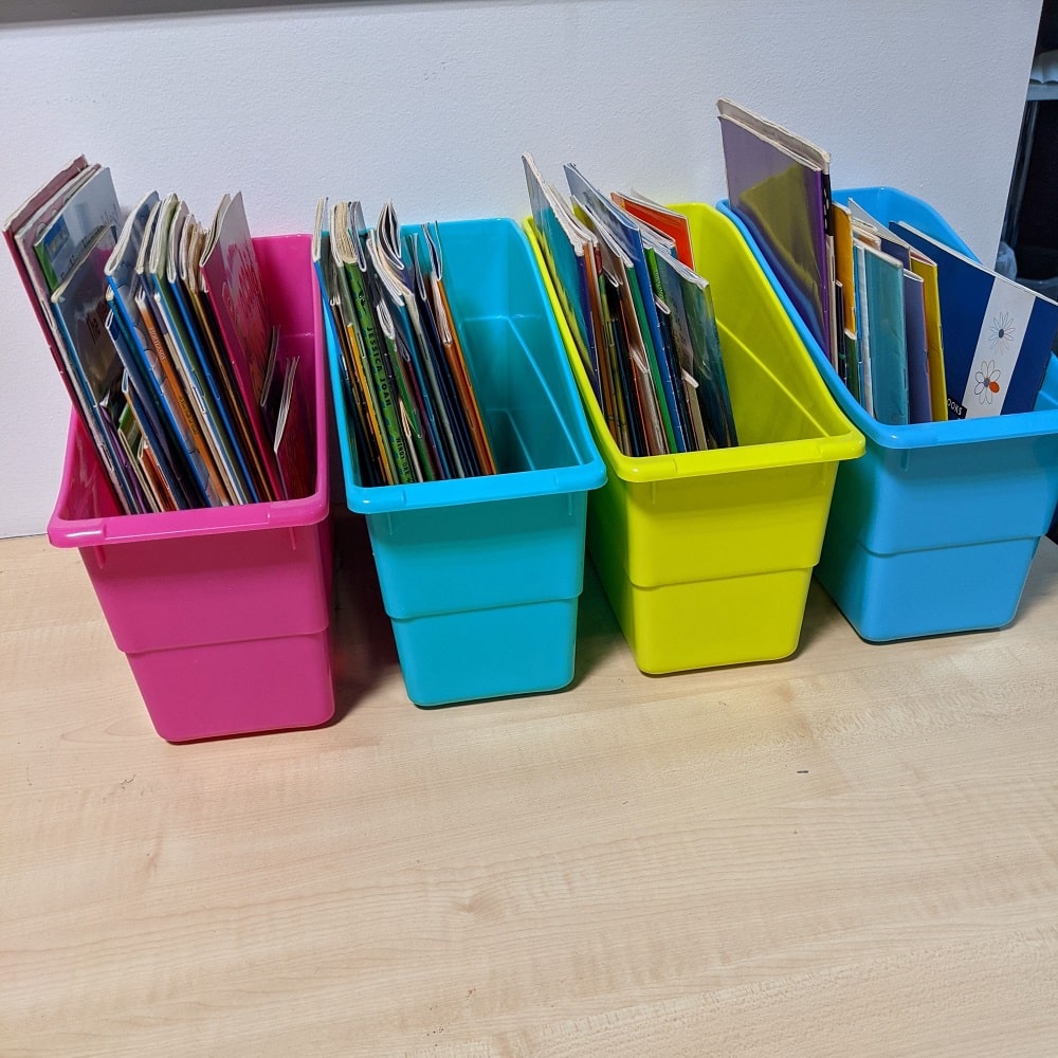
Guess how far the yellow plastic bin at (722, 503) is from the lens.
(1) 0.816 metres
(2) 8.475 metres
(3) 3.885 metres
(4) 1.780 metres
1
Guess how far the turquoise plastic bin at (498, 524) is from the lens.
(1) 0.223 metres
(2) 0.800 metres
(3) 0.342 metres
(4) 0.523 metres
2
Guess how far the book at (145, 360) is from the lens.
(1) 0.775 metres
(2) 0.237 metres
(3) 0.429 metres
1
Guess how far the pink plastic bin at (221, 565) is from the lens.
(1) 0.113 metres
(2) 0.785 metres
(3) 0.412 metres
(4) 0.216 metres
2
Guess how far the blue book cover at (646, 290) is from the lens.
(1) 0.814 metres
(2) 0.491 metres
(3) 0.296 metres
1
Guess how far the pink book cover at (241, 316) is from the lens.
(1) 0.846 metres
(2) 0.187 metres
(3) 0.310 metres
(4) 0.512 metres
1
